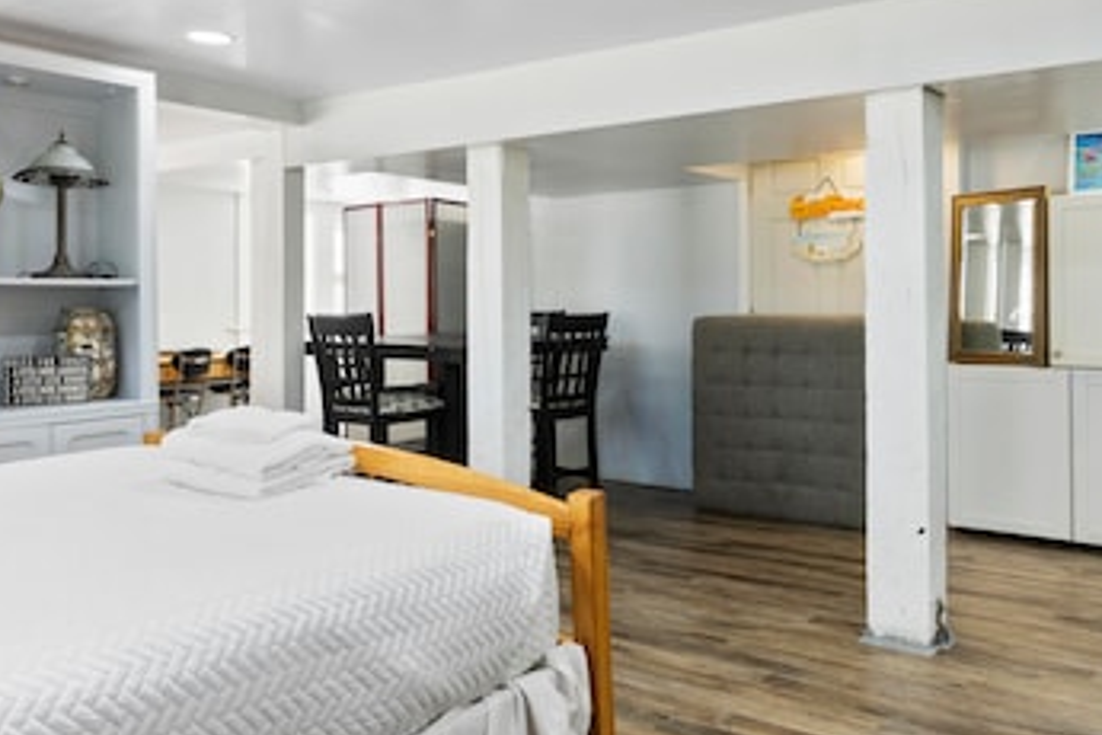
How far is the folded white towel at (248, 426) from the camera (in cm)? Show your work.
Edges: (176, 430), (321, 430)
Real span ≈ 37.0 cm
Apparent span = 321 - 176 = 145 px
Focal length ≈ 970 px
Distance from the camera = focal length × real span / apparent span = 970 × 37.0 / 145 = 247.5 cm
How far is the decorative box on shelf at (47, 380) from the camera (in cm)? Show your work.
Edges: (3, 382), (92, 379)
Real span ≈ 33.9 cm
Apparent span = √((92 - 3)² + (382 - 379)²) = 89 px
Distance from the camera = focal length × real span / apparent span = 970 × 33.9 / 89 = 369.5 cm
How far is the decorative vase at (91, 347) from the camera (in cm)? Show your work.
Edges: (88, 306), (91, 399)
Real span ≈ 37.1 cm
Apparent span = √((91 - 88)² + (399 - 306)²) = 93 px
Distance from the camera = focal length × real span / apparent span = 970 × 37.1 / 93 = 387.0 cm
